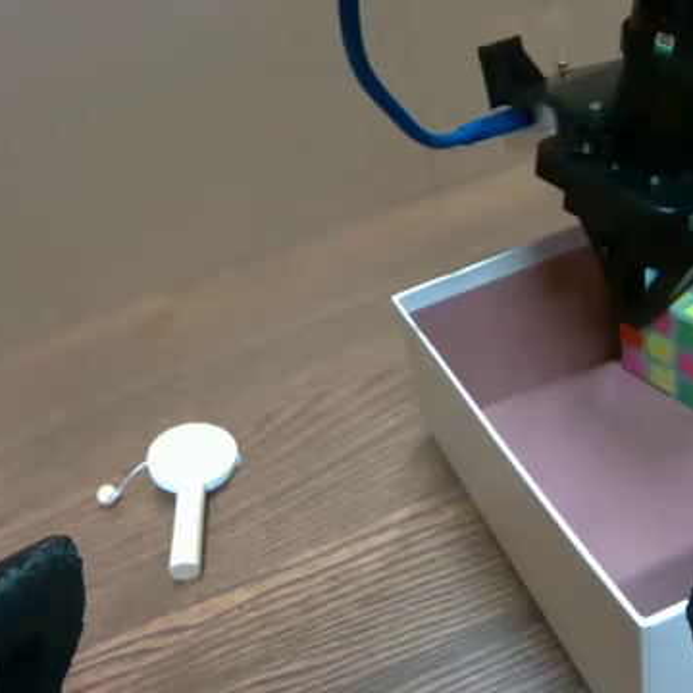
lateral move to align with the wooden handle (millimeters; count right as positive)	-106
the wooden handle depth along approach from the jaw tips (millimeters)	191
